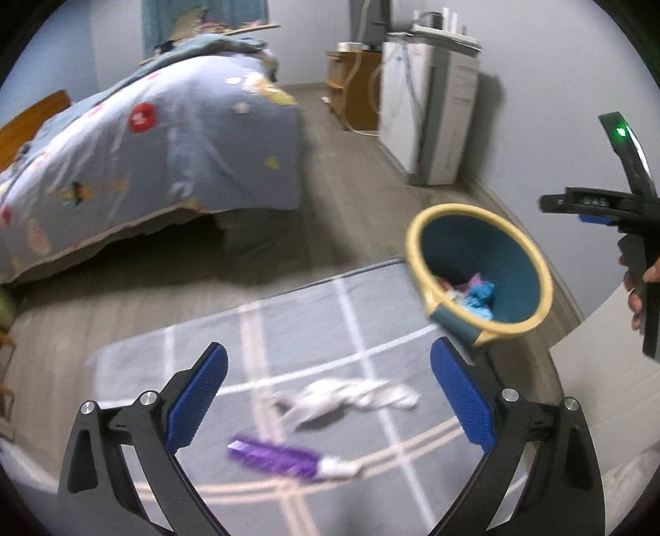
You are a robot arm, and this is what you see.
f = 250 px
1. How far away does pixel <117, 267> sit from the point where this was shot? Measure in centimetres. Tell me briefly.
From where the picture was taken, pixel <117, 267> is about 67.2 cm away.
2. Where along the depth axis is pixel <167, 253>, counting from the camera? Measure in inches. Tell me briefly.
Relative to the camera, pixel <167, 253> sits at a depth of 27.9 in.
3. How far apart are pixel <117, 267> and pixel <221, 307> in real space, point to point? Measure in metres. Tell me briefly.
The segment joining pixel <117, 267> and pixel <221, 307> has a length of 0.509 m.
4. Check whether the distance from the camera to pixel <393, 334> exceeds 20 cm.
Yes
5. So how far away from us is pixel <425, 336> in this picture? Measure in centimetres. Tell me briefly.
Pixel <425, 336> lies at roughly 28.9 cm from the camera.
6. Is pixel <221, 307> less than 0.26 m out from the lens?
No
